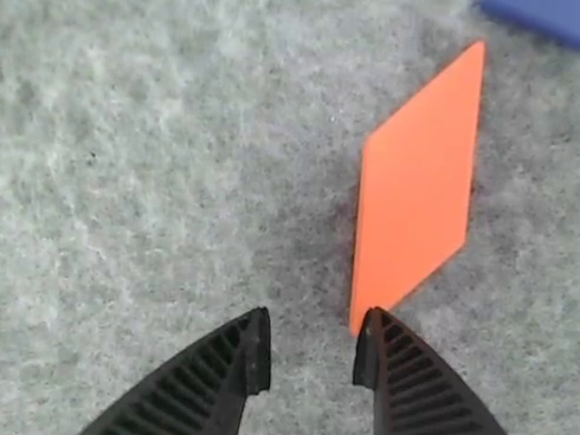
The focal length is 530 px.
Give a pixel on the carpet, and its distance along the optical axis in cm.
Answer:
(91, 134), 13.2 cm

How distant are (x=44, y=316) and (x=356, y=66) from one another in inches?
3.92

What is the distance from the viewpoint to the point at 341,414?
0.138 metres

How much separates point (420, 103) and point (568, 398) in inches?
3.45

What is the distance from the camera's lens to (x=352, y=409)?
0.138 m

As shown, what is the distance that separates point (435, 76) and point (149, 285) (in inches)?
3.46

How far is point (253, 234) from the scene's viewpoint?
0.440 ft

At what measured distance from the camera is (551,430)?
0.139m

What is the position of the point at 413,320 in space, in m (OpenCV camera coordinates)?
(0.032, 0.027, 0.137)

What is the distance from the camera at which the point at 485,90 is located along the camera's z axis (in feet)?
0.436

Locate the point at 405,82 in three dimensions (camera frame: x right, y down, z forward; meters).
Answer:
(0.028, -0.033, 0.132)

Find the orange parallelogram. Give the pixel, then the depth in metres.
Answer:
(417, 234), 0.128 metres

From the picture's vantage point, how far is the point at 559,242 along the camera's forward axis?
5.33 inches

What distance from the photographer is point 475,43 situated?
131 millimetres

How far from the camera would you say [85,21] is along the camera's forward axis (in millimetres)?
130

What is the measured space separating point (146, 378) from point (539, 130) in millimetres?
109
